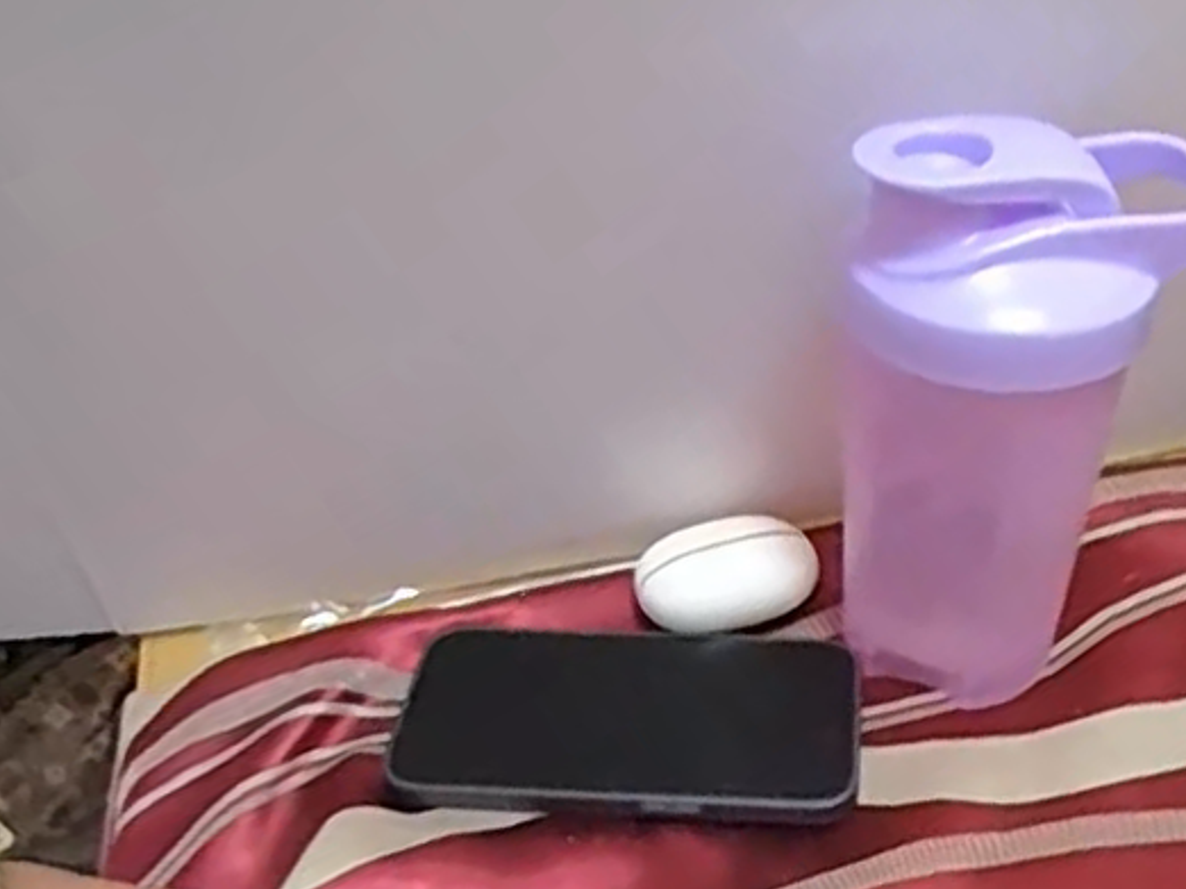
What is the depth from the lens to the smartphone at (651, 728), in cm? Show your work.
Opposite edges: (398, 719), (858, 737)
Physical size across the view: about 15.0 cm
Apparent size = sqrt((858 - 398)^2 + (737 - 719)^2) = 460 px
Focal length: about 1310 px
Distance from the camera = focal length * physical size / apparent size = 1310 * 15.0 / 460 = 42.7 cm
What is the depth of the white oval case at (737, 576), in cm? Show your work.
Opposite edges: (634, 595), (818, 559)
Physical size across the view: about 6.6 cm
Apparent size = sqrt((818 - 634)^2 + (595 - 559)^2) = 187 px
Distance from the camera = focal length * physical size / apparent size = 1310 * 6.6 / 187 = 46.2 cm
